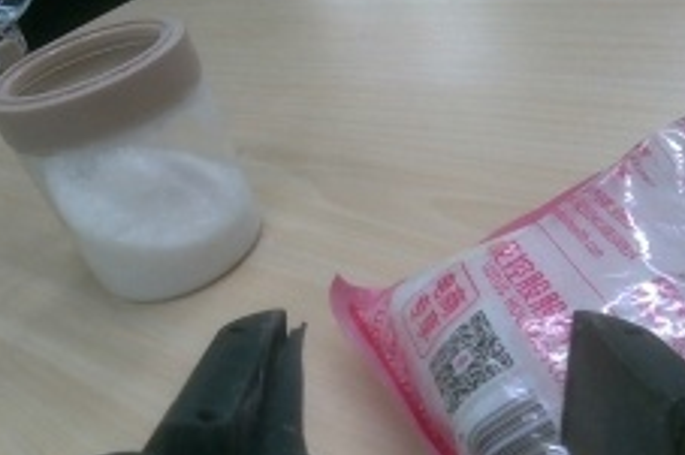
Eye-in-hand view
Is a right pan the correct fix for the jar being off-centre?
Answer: no
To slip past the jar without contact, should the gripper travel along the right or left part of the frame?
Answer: right
